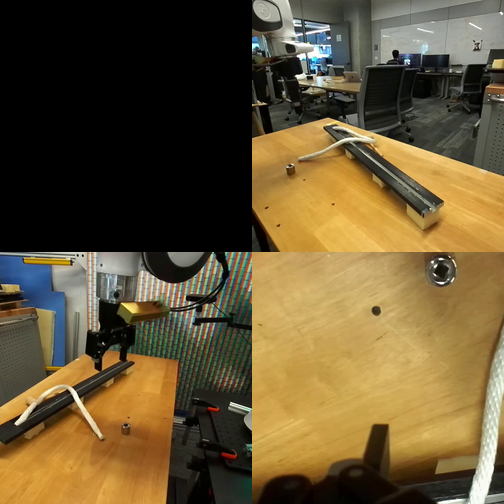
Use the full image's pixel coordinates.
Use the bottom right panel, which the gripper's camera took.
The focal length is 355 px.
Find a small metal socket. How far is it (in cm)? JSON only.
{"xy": [441, 270], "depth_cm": 31.4}
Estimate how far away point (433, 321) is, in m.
0.357
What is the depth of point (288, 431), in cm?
41.7
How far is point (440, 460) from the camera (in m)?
0.429
